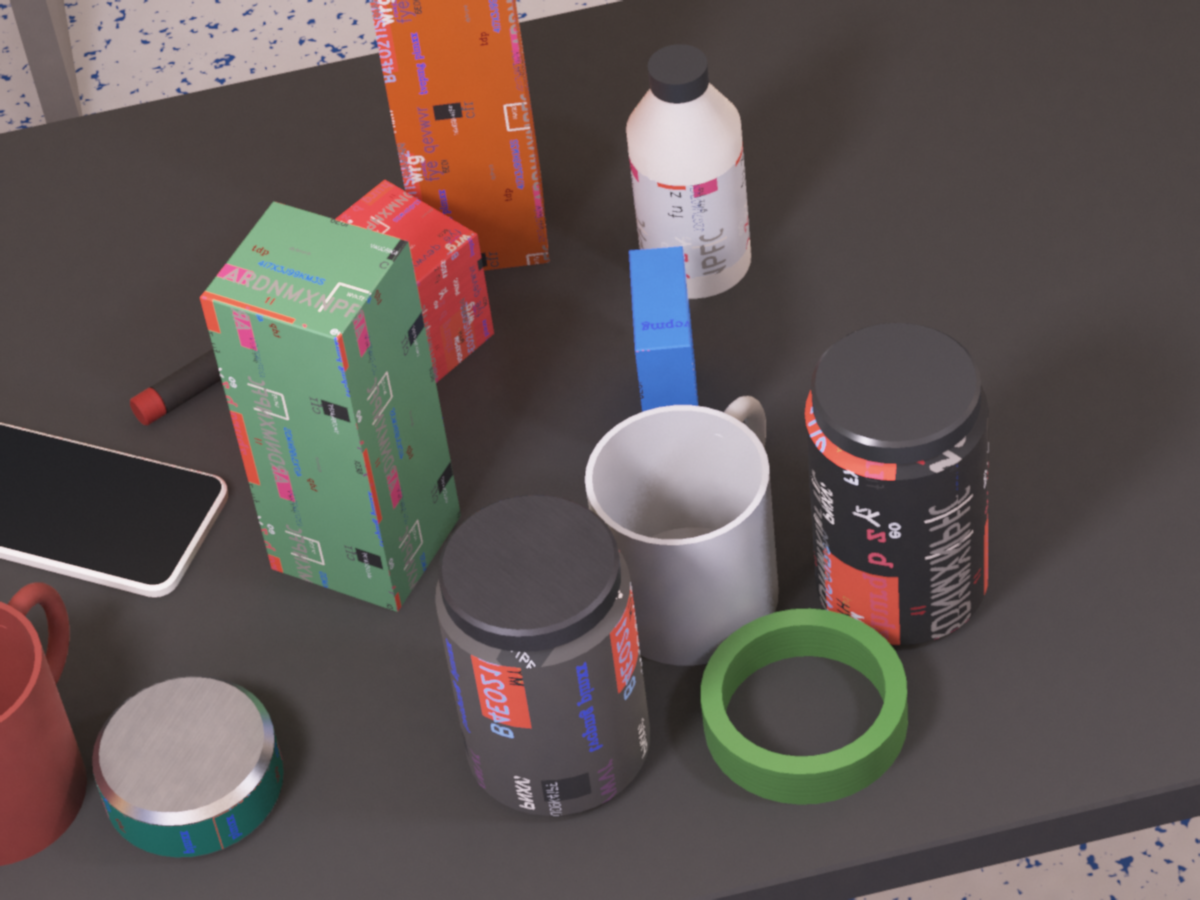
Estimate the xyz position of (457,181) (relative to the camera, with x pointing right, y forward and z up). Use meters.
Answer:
(-0.074, 1.653, 0.140)

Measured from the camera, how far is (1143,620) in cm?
151.0

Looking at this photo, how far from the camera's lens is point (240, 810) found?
4.771ft

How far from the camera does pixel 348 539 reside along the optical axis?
60.07 inches

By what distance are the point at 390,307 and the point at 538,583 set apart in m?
0.156

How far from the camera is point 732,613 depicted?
149.6 cm

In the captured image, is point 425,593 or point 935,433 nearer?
point 935,433

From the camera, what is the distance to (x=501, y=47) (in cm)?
158.8

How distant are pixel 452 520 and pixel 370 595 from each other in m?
0.060

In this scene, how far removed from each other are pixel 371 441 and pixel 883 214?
369 millimetres

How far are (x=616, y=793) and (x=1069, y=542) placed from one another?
0.857 ft

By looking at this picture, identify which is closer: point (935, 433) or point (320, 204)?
point (935, 433)

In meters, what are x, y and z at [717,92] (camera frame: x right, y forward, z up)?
(0.060, 1.614, 0.181)

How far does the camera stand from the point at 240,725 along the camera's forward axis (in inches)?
58.01

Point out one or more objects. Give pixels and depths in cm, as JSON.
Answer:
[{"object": "box", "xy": [662, 328], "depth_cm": 154.3}, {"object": "jar", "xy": [543, 654], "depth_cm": 137.5}]

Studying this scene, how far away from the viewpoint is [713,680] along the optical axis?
58.25 inches

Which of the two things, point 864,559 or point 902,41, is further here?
point 902,41

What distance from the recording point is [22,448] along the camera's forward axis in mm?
1638
